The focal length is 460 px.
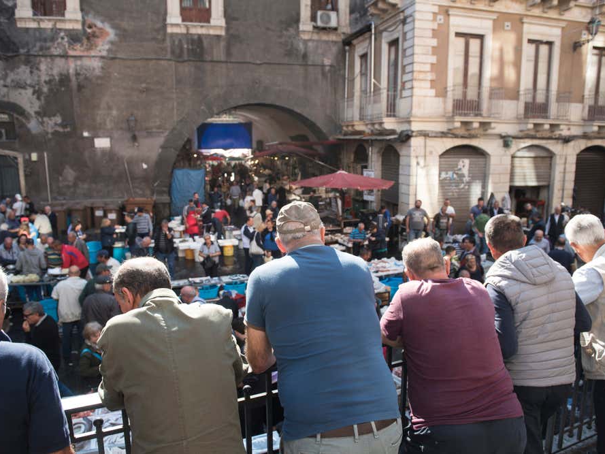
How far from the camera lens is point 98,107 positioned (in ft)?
58.8

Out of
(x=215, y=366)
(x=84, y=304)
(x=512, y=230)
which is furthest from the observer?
(x=84, y=304)

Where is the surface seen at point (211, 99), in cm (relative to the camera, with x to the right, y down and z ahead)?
(-367, -519, 1884)

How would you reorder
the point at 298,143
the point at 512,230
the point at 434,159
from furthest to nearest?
the point at 298,143, the point at 434,159, the point at 512,230

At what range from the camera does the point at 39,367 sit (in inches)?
73.7

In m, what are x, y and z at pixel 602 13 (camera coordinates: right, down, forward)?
(11.08, -7.87, 16.86)

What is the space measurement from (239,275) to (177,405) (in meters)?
8.50

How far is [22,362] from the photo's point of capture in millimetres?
1839

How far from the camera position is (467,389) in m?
2.29

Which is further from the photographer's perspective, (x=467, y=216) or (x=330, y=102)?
(x=330, y=102)

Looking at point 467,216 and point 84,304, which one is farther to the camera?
point 467,216

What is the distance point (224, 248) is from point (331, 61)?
407 inches

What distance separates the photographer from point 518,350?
270 centimetres

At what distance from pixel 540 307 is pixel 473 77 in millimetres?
15302

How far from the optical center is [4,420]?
1800 millimetres

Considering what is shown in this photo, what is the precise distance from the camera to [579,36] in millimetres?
16813

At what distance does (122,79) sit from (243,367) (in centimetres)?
1815

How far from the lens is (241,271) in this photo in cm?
1297

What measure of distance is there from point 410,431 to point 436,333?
583 millimetres

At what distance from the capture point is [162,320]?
6.70 feet

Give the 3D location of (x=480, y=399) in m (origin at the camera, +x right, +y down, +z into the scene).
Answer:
(0.89, 0.86, 2.30)

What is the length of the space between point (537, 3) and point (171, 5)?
43.5 ft

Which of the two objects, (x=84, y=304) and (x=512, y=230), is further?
(x=84, y=304)
